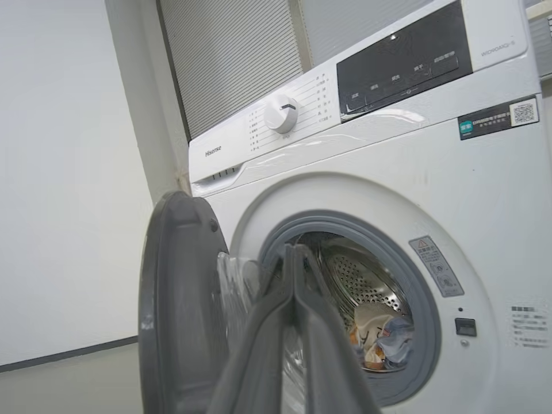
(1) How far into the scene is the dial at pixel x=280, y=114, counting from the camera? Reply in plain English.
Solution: 41.2 centimeters or so.
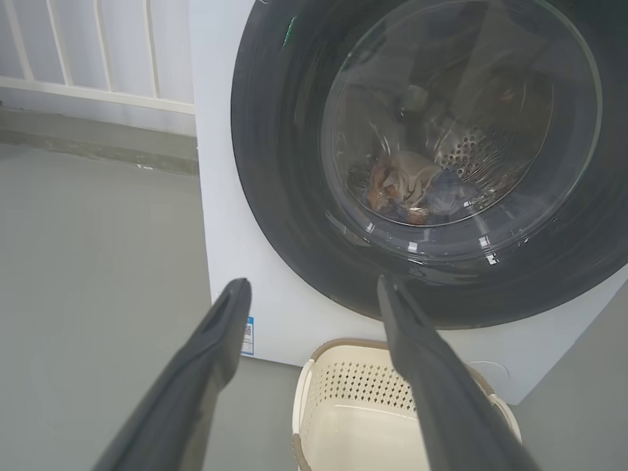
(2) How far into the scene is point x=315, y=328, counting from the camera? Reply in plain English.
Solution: 52.9 centimeters or so.
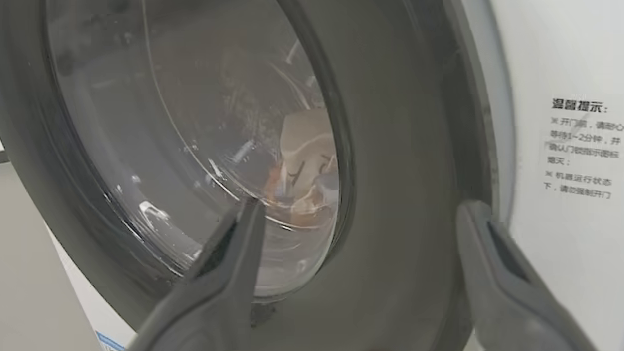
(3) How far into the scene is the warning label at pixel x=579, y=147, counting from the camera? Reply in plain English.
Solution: 20.4 centimeters or so.
